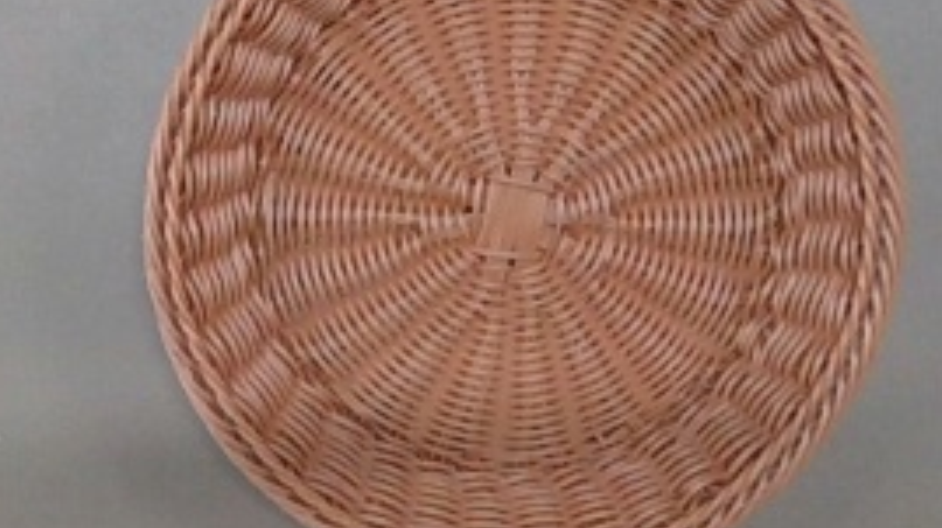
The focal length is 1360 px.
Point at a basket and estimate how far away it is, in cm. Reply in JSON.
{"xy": [527, 183], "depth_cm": 56.7}
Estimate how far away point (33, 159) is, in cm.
58.5
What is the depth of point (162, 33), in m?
0.58
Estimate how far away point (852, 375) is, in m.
0.53
